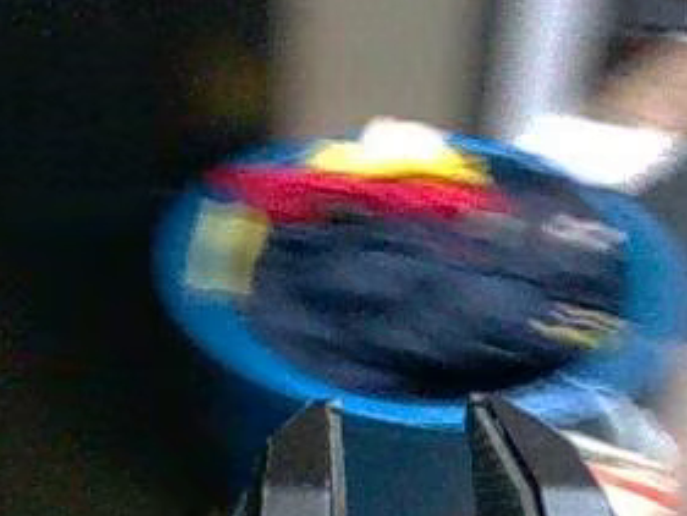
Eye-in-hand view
1. how far away is the basket @ (419,275) from the spot at (460,211)
(Unit: centimetres) Return JSON.
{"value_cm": 8.7}
2. Work out how far the basket @ (419,275) is from the camera's viewpoint. (Unit: centimetres) Return JSON.
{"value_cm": 60.7}
3. In this picture, how far from the camera is the spot at (448,377)? (Unit: centimetres) Return JSON.
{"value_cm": 56.8}
4. In this picture, how far from the camera is the spot at (634,294)? (Unit: centimetres) Return JSON.
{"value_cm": 61.2}
5. how far away is the spot at (223,167) from the camera in this shot
(Unit: centimetres) Return JSON.
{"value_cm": 72.1}
6. i need the depth for the spot at (169,272)
(Unit: centimetres) Return JSON.
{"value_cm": 61.9}
